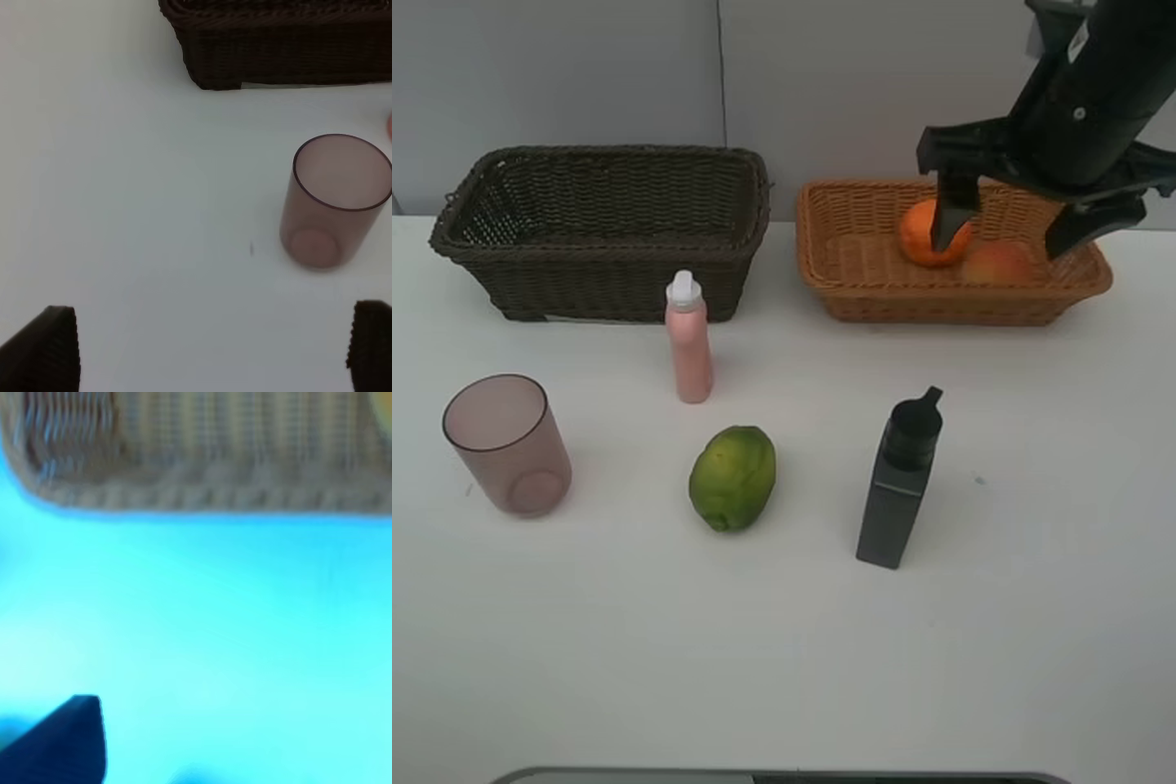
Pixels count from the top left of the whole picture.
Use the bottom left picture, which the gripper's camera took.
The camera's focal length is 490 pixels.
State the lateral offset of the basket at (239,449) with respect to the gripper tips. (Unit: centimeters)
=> 1.2 centimeters to the left
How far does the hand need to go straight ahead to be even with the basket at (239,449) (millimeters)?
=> 182 millimeters
